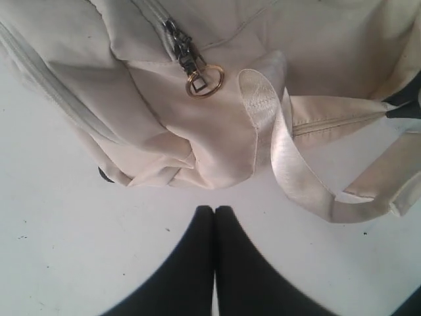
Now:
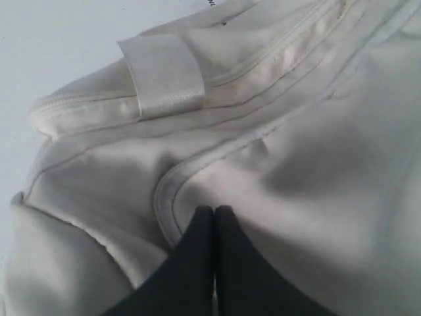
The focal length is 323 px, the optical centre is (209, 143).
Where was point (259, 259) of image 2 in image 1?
on the gripper
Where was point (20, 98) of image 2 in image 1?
out of view
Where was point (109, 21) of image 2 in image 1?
out of view
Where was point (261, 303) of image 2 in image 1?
on the gripper
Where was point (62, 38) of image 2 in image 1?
out of view
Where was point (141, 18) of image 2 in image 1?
out of view
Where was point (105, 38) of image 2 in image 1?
out of view
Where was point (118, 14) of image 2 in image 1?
out of view
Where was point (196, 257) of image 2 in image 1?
on the gripper
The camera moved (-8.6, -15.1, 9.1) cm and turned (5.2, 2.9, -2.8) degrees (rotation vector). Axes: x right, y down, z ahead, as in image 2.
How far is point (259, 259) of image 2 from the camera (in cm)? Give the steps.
In image 1: it moves with the camera, so can't triangulate
Depth ≈ 8.2 cm
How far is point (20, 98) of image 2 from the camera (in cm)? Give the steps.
In image 1: out of view, so can't triangulate
Depth ≈ 32.5 cm
